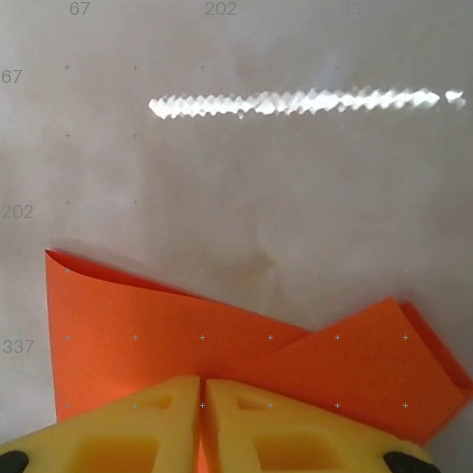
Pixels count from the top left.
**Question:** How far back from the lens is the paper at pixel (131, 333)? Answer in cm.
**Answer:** 9

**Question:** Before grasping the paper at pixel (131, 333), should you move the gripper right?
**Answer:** No.

